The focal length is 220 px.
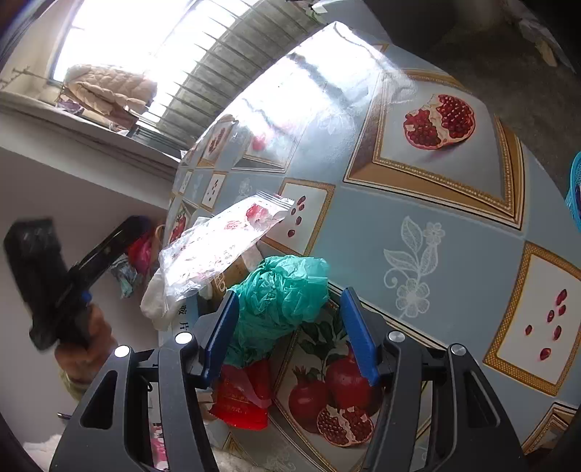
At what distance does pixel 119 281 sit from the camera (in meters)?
1.06

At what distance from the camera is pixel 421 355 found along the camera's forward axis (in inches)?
2.41

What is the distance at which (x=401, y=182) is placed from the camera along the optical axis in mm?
131

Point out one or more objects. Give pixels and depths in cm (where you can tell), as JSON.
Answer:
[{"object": "red packet", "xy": [243, 399], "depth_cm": 14.8}, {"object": "crumpled teal plastic bag", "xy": [283, 291], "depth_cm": 12.4}, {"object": "blue slatted basket", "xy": [576, 192]}]

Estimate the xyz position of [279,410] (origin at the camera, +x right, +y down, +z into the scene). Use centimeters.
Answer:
(-0.7, 14.0, 14.6)

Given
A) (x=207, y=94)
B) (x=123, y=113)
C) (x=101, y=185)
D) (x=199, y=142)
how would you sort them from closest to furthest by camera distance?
(x=199, y=142) → (x=101, y=185) → (x=123, y=113) → (x=207, y=94)

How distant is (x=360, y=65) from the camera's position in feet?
0.60

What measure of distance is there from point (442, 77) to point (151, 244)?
1.43m

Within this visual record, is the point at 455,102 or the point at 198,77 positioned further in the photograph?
the point at 198,77

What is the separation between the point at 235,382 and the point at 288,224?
0.15 m

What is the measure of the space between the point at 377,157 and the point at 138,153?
1453mm

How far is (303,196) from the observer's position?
192 mm

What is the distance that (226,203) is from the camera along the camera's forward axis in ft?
0.96

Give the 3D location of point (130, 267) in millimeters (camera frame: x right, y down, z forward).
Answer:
(-952, 167, 1101)

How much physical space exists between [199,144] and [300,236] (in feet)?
1.60

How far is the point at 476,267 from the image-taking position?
3.38 inches

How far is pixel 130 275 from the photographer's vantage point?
3.577 ft

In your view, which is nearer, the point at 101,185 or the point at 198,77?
the point at 101,185
